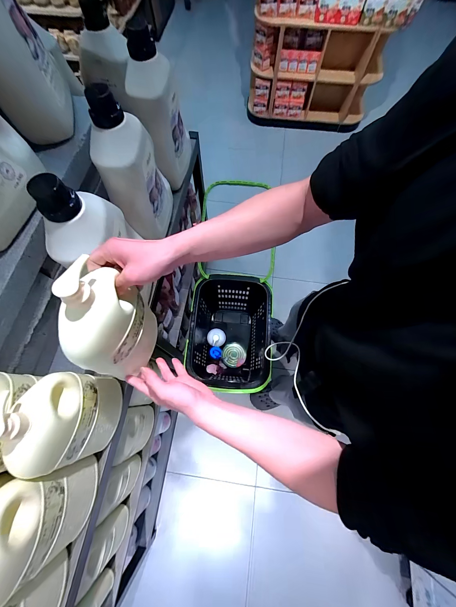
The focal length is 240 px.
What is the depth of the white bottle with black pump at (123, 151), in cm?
57.4
